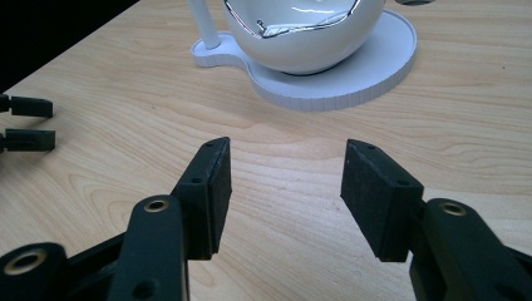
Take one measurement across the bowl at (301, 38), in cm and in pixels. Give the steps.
Actual size ~ 10.6 cm
Edge pixels: (235, 37), (365, 37)
Size in the image = 365 - 235 = 130 px
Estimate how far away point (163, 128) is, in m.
0.28
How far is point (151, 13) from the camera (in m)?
0.52
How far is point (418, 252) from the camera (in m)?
0.07
